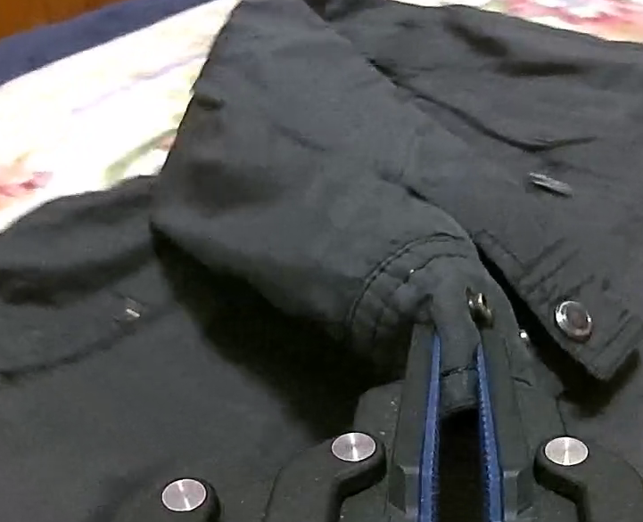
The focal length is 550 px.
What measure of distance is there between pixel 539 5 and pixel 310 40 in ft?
1.285

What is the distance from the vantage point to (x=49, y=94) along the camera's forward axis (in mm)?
490

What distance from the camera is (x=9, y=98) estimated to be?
49.6 centimetres

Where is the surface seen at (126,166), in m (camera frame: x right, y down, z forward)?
(-0.144, -0.064, 0.378)

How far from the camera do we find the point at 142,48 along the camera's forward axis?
55.4 cm

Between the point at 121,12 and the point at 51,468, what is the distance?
623 millimetres

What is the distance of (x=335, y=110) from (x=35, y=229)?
185 millimetres

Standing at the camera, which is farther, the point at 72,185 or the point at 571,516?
the point at 72,185

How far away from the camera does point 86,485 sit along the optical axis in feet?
0.583

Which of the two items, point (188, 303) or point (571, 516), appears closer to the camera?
point (571, 516)

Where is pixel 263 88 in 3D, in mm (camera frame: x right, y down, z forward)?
(-31, -83, 261)

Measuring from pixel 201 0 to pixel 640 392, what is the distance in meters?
0.669

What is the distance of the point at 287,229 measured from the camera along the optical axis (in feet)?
0.621

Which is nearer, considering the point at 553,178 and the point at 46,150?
the point at 553,178

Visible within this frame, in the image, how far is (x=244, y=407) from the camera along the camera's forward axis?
19.8 cm

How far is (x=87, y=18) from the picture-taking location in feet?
2.080

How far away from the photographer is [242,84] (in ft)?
0.876
